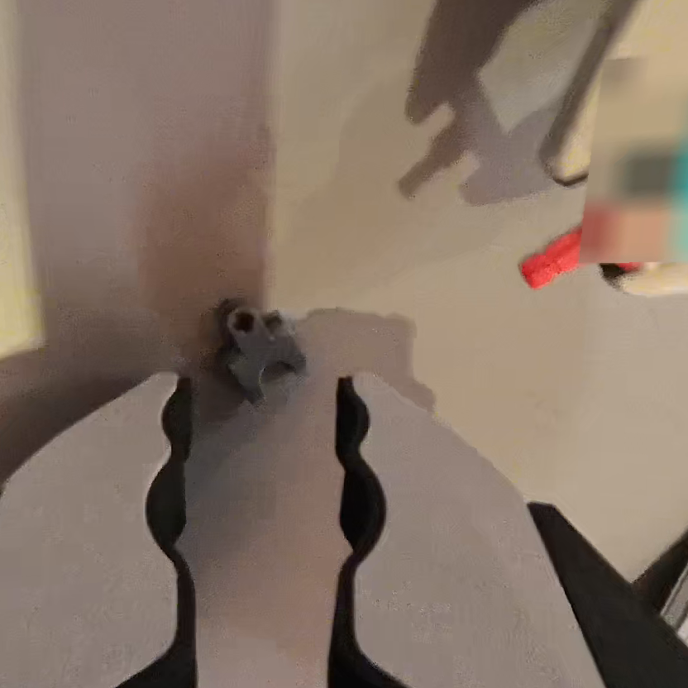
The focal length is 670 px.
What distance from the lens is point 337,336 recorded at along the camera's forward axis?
0.162m

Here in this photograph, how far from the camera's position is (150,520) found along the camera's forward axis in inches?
3.42

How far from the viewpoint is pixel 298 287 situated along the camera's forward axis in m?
0.156

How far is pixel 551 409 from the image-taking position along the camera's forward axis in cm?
19.3

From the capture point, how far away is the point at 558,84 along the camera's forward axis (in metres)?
0.173

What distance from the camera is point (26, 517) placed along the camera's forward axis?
8.3cm

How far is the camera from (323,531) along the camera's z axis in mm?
171
